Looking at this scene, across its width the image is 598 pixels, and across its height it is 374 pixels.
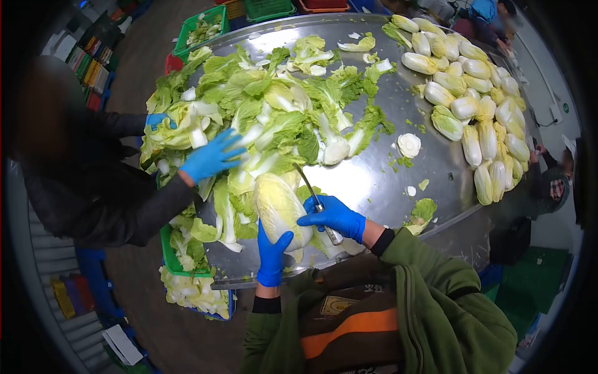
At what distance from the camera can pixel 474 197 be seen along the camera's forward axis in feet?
1.940

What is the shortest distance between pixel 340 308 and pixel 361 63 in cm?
89.1

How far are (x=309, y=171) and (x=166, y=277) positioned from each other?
4.174ft

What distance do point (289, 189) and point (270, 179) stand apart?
44 millimetres

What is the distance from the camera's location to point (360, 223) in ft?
1.144

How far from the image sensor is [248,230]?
606 mm

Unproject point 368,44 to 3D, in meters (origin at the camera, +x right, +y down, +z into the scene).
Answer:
(0.315, -0.607, 0.647)

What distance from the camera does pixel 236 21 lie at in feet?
4.675

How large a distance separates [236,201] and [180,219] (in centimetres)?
49.9

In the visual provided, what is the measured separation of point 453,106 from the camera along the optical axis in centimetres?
55.6

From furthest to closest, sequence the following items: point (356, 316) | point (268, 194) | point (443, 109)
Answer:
point (443, 109) → point (268, 194) → point (356, 316)

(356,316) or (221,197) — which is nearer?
(356,316)

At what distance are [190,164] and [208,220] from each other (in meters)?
0.232

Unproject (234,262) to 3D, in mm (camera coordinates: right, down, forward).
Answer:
(-219, 283, 595)

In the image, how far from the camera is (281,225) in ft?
1.186

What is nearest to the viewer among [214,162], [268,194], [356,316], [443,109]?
[356,316]

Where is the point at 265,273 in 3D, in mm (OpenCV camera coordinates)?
(-70, 200, 375)

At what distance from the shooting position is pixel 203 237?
23.73 inches

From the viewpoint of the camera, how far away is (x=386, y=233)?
336 millimetres

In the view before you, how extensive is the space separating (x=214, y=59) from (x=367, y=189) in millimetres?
851

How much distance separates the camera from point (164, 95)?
0.893 meters

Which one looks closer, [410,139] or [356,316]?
[356,316]

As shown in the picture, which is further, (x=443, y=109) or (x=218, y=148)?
(x=443, y=109)
